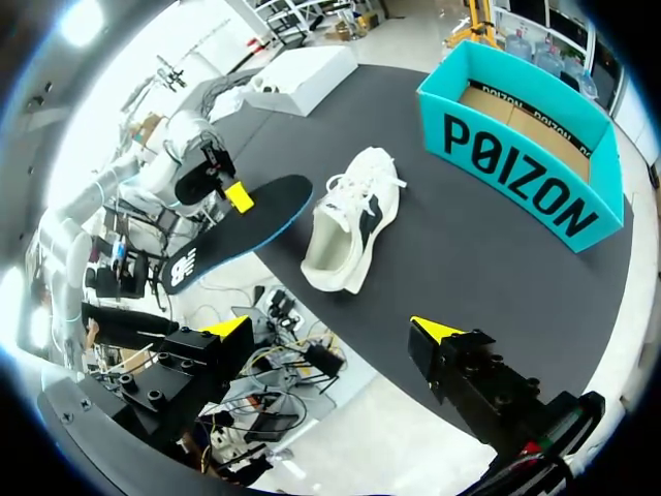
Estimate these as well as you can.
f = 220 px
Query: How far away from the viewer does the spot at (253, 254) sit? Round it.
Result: Maybe 156cm.
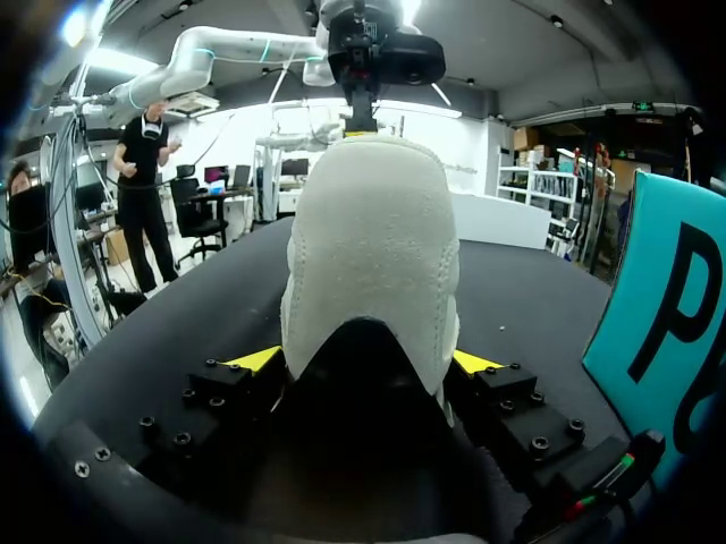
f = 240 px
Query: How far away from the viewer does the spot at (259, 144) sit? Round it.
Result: Maybe 170cm.
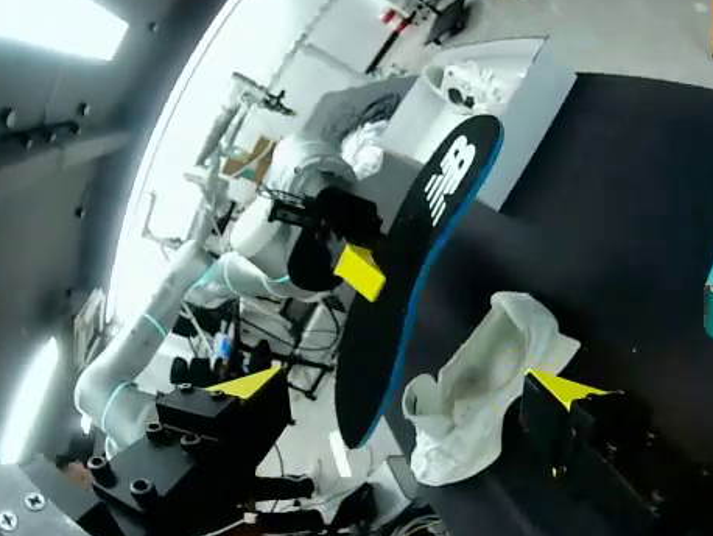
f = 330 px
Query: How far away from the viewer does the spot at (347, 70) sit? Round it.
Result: Maybe 352cm.
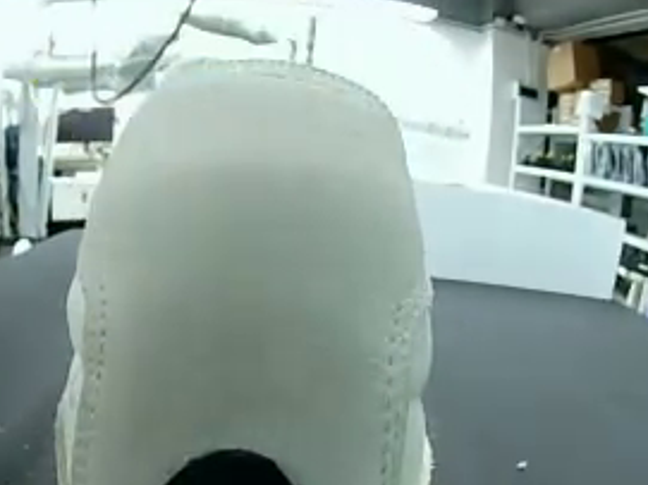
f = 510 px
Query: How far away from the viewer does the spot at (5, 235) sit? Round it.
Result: Maybe 196cm.
